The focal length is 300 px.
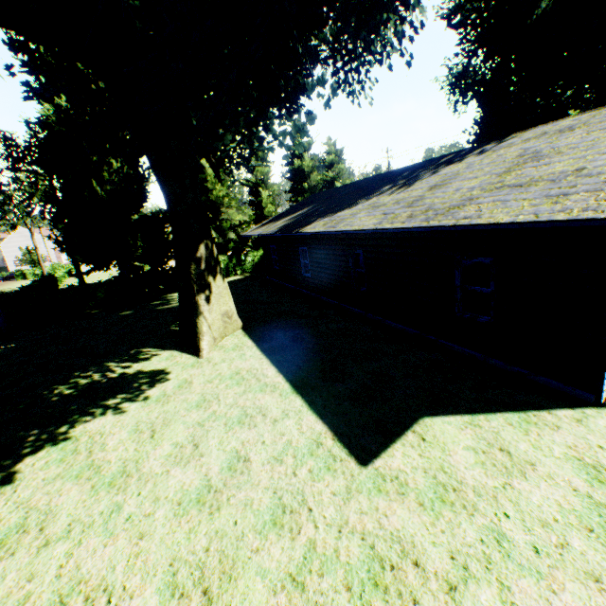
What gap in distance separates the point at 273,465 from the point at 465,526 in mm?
3027

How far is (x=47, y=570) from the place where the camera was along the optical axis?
4180 mm

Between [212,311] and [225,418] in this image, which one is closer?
[225,418]

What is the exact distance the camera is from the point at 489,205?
6023mm

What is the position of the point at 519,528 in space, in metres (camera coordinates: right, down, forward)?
(2.74, 2.86, 3.84)

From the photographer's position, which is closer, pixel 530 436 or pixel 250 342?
pixel 530 436

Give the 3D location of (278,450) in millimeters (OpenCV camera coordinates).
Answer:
(-459, 2796, 5754)

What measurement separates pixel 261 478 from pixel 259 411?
6.41ft

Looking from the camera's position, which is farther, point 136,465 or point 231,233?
point 231,233

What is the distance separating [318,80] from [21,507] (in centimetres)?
1844

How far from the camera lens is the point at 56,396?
9289 millimetres

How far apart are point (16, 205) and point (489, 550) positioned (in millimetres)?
75537

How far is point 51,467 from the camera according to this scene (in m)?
6.20

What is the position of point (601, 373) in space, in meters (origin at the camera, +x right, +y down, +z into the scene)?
(5.43, 1.28, 5.51)

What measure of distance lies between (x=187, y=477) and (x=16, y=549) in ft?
8.06

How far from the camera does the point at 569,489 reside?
4.23 meters

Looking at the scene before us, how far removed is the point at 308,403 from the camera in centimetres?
705

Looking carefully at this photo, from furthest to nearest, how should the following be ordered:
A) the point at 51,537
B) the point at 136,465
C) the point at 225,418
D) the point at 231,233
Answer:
the point at 231,233 → the point at 225,418 → the point at 136,465 → the point at 51,537

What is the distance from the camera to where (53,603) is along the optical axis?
3.77 meters

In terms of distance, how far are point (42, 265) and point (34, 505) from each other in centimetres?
7261

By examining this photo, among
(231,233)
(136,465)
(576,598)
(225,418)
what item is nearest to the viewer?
(576,598)

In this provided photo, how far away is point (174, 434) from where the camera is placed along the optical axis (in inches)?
263

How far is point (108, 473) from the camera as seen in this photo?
5.79m
